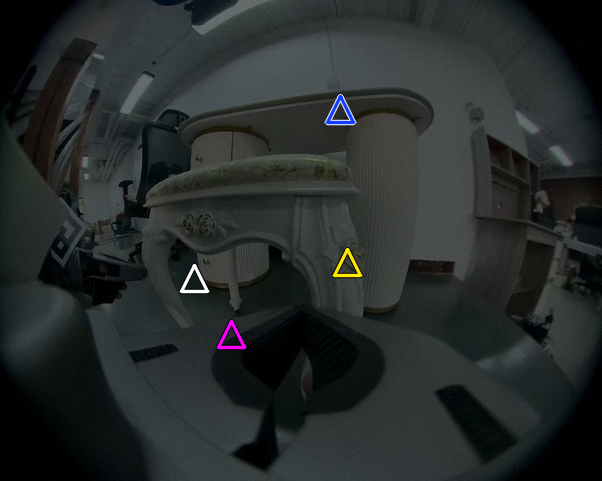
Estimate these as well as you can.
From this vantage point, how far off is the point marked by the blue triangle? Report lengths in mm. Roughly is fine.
Estimated at 369 millimeters.

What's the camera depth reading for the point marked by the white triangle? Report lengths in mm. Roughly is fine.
Looks like 640 millimeters.

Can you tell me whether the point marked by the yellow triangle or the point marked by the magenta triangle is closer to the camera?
It looks like the point marked by the magenta triangle is nearer.

